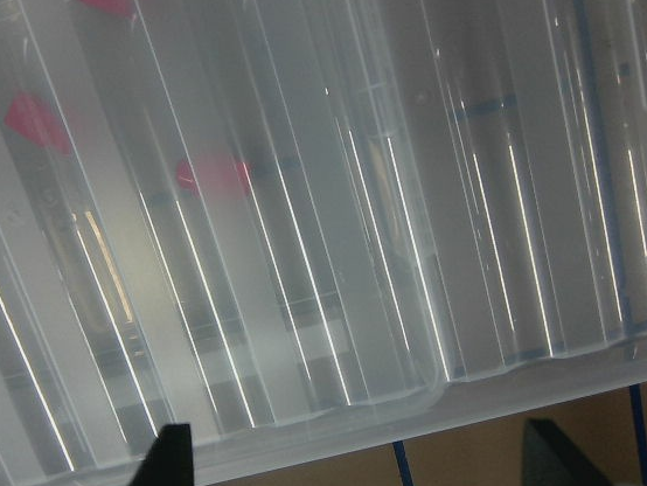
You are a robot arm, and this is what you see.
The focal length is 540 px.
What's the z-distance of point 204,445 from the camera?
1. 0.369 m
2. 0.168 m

1. 0.369 m

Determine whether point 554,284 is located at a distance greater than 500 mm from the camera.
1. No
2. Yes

1. No

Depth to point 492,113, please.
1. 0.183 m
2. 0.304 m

2. 0.304 m

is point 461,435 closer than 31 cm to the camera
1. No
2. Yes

1. No

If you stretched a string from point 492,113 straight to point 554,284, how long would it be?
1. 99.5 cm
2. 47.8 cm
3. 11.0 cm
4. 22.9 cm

3. 11.0 cm

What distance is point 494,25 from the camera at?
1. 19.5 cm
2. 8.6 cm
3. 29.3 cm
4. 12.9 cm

3. 29.3 cm

